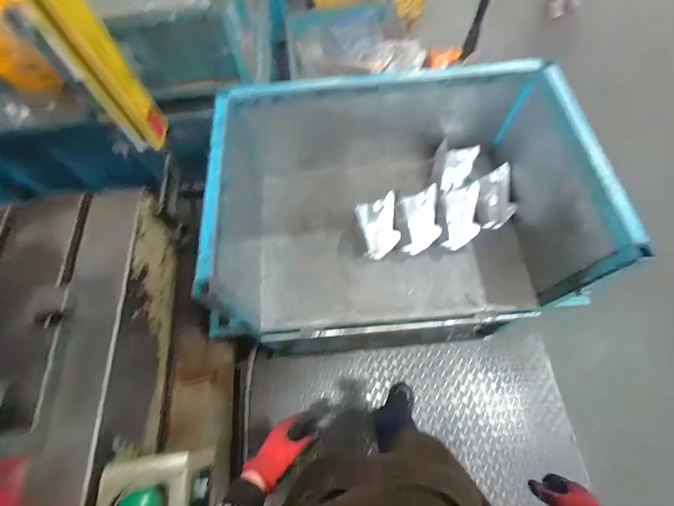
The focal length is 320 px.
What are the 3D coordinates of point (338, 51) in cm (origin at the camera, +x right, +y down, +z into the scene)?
(1.1, -140.0, 221.9)

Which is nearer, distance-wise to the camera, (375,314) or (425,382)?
(375,314)

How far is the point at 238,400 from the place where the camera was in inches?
48.00

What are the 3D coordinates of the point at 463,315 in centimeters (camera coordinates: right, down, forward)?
(41.1, 20.3, 103.6)

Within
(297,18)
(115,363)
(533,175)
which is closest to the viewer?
(115,363)

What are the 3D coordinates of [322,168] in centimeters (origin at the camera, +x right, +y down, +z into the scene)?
(-5.5, -30.9, 116.9)

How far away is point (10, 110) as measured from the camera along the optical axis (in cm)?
157.6

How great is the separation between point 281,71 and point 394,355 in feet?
7.215

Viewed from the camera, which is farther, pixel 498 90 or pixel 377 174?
pixel 377 174

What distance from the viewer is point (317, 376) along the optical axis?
50.97 inches

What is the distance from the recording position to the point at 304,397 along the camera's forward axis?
49.19 inches

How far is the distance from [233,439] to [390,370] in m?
0.635

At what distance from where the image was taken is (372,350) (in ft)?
4.326

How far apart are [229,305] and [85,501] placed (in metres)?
0.418

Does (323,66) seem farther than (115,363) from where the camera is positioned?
Yes

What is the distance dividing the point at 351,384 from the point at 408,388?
0.224m

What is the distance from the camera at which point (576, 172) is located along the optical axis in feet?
2.747

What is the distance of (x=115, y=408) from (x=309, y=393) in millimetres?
783

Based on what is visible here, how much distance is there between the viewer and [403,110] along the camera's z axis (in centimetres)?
111.5

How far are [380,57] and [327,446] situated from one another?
7.116 ft

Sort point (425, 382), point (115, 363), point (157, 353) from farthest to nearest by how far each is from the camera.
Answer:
point (425, 382)
point (157, 353)
point (115, 363)

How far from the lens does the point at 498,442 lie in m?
1.169

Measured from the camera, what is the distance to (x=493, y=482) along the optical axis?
111.5 centimetres
